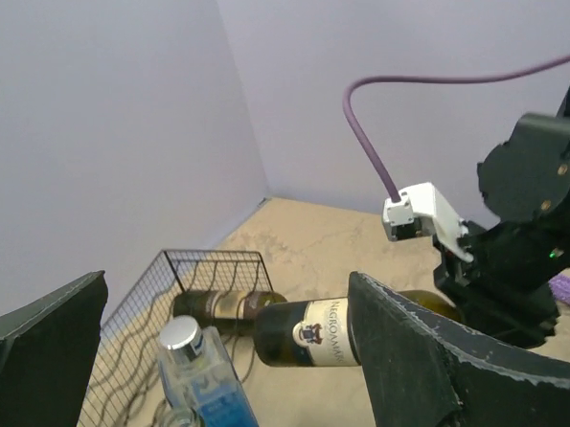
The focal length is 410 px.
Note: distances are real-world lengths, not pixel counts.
Measure how far the spot at (x=164, y=217) and the spot at (x=544, y=126) are from each other. Reply in plain English.
Answer:
Straight-line distance, the spot at (x=164, y=217) to the spot at (x=544, y=126): 0.76 m.
Tell me if the spot at (x=108, y=202) is beyond 1.1 m from the camera. (yes/no)
Answer:
No.
Is the spot at (x=51, y=220) more in the foreground than the spot at (x=164, y=217)? (yes/no)
Answer:
Yes.
